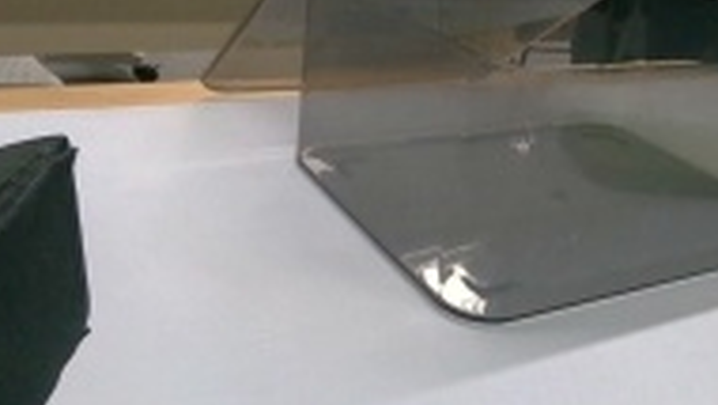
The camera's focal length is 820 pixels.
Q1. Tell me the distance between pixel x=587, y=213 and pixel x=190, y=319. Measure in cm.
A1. 14.5

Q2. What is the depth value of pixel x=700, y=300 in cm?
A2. 33.6

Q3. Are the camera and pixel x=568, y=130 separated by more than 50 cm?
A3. No

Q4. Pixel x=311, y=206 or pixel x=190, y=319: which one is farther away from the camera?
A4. pixel x=311, y=206

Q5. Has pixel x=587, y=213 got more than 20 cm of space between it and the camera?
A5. Yes

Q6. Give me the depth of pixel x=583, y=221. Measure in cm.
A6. 30.0

